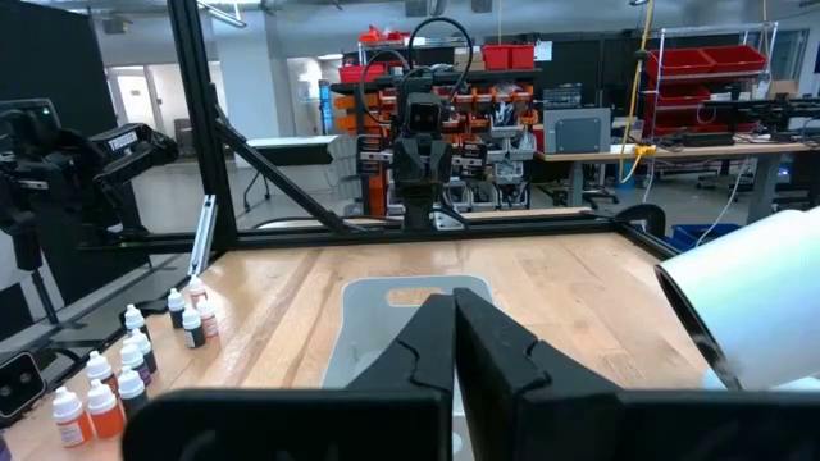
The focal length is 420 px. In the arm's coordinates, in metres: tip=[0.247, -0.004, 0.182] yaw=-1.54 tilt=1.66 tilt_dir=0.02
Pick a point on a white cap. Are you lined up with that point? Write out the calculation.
White cap: pixel (67, 402)
Where the gripper would land, going straight down: below the picture
Error right in the picture ≈ -0.288 m
Error up in the picture ≈ 0.177 m
Picture right, in the arm's axes = (cos(yaw), sin(yaw)) = (cos(-1.54), sin(-1.54)) = (0.031, -1.000)
Picture up, in the arm's axes = (-sin(yaw), cos(yaw)) = (1.000, 0.031)
Move = error right · picture right + error up · picture up = -0.288 · (0.031, -1.000) + 0.177 · (1.000, 0.031) = (0.168, 0.293) m
Goal = tip + move = (0.247, -0.004) + (0.168, 0.293) = (0.415, 0.289) m
Length of the move = √(0.168² + 0.293²) = 0.338 m
Lined up (within 0.02 m)? 0.338 ≥ 0.02, so no
